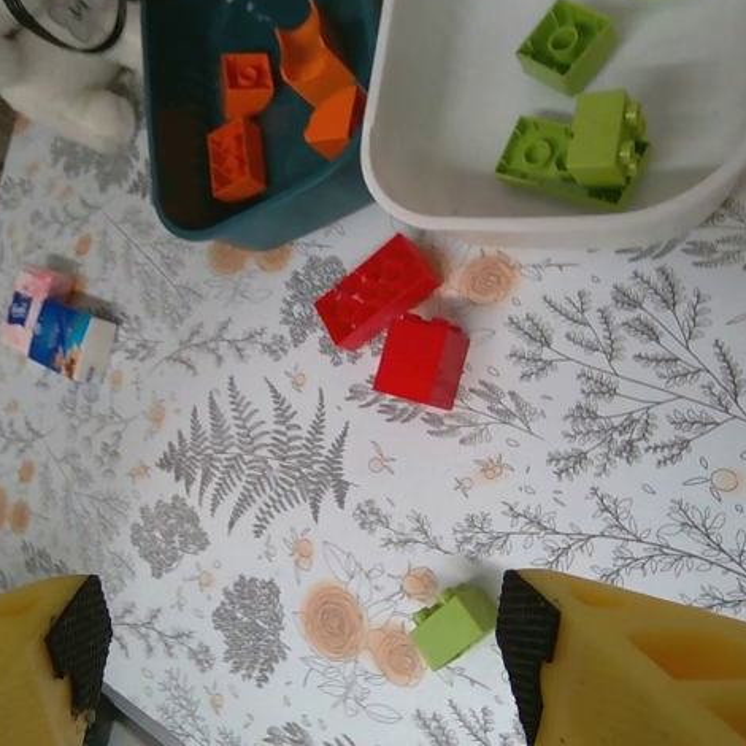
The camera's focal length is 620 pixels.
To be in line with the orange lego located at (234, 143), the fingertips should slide 4.0 centimetres left.
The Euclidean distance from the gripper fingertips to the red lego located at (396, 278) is 25.9 centimetres.
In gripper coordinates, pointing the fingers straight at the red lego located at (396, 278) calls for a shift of 5.4 centimetres right and 2.7 centimetres down.
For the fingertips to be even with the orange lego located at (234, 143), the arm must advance 37.0 centimetres.
